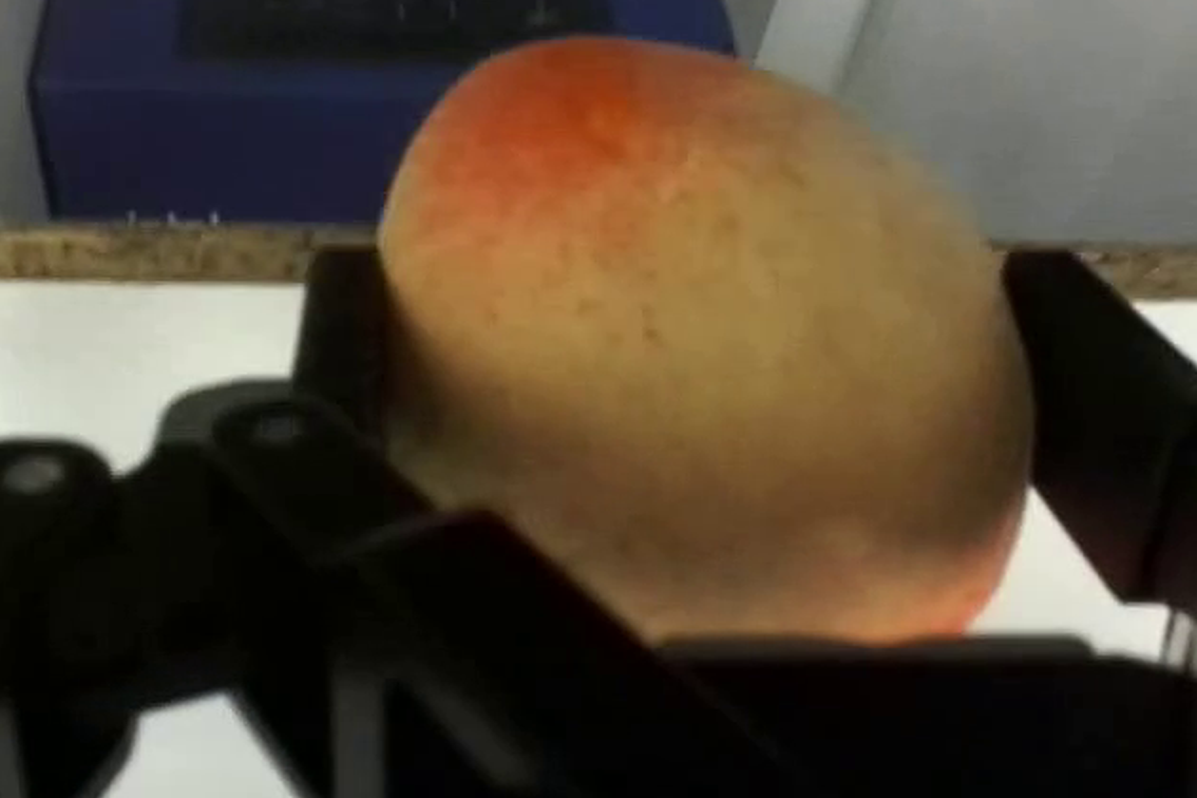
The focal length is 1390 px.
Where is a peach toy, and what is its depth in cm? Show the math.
Location: (694, 249)
Endpoints: (399, 337), (1014, 342)
Size in the image = √((1014 − 399)² + (342 − 337)²) = 615 px
Actual size ≈ 6.4 cm
Depth = focal length × actual size / size in the image = 1390 × 6.4 / 615 = 14.5 cm
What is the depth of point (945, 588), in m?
0.14
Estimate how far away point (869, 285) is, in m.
0.14
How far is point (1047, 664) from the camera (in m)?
0.09
